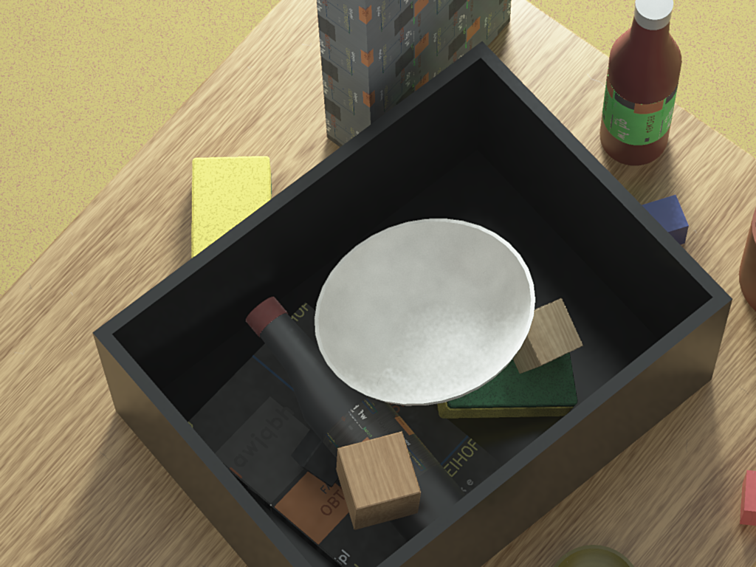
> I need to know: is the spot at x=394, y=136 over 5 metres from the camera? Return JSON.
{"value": false}
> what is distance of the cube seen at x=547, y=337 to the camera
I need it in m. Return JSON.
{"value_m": 2.17}
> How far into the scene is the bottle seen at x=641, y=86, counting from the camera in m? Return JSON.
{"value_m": 2.20}
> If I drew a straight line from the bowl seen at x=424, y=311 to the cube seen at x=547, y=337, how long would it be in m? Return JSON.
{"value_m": 0.10}
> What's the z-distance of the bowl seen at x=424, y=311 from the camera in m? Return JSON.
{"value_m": 2.17}
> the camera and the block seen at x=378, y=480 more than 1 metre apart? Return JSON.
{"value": true}
